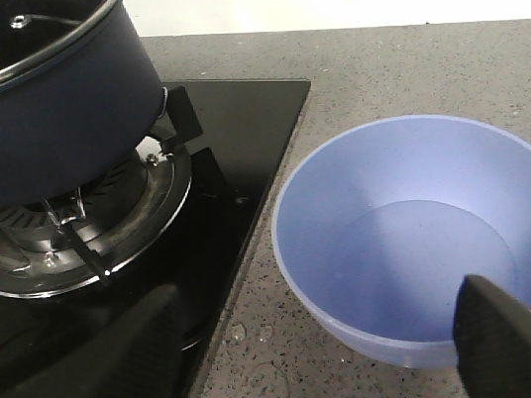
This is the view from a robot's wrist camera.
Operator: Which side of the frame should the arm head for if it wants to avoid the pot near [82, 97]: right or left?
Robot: Right
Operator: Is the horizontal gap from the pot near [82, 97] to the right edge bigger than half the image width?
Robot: Yes
